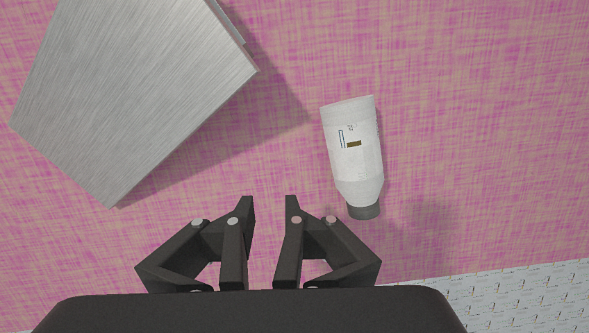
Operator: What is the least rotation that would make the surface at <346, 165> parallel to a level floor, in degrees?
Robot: 35 degrees
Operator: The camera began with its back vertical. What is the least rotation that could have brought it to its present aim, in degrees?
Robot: 73 degrees
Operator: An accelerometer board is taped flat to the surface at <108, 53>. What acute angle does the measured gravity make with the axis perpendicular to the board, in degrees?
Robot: 16 degrees
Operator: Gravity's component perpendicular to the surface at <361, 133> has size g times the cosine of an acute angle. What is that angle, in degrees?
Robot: 5 degrees
